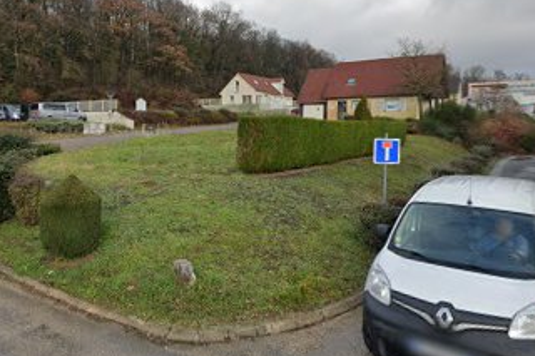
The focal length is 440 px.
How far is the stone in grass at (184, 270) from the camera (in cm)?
555.9
